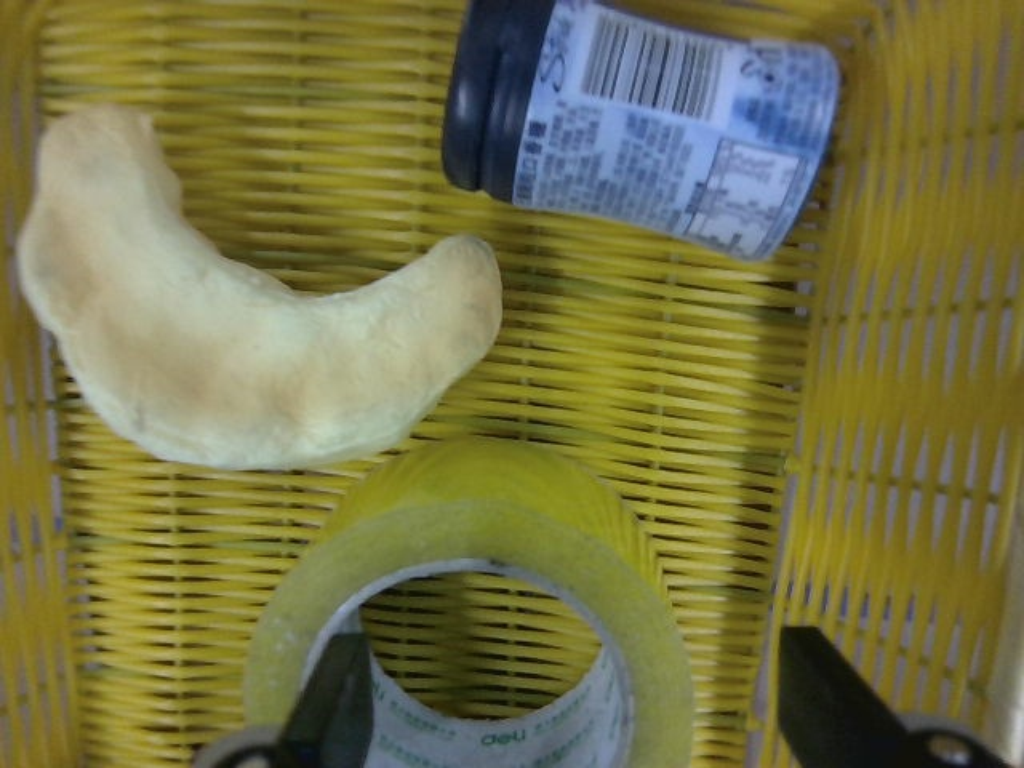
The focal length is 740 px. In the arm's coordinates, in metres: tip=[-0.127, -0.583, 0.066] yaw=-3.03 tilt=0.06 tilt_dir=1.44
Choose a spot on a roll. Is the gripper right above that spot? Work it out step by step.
Roll: at (506, 508)
Going straight down, the gripper lands at: (567, 624)
Offset right in the image ≈ -0.014 m
Offset up in the image ≈ 0.028 m
Image right, in the arm's axes = (cos(yaw), sin(yaw)) = (cos(-3.03), sin(-3.03)) = (-0.994, -0.111)
Image up, in the arm's axes = (-sin(yaw), cos(yaw)) = (0.111, -0.994)
Move = offset right · image right + offset up · image up = -0.014 · (-0.994, -0.111) + 0.028 · (0.111, -0.994) = (0.017, -0.026) m
New position = tip + move = (-0.127, -0.583) + (0.017, -0.026) = (-0.110, -0.609) m
Length of the move = √(0.017² + (-0.026)²) = 0.031 m
Lined up (within 0.02 m)? 0.031 ≥ 0.02, so no
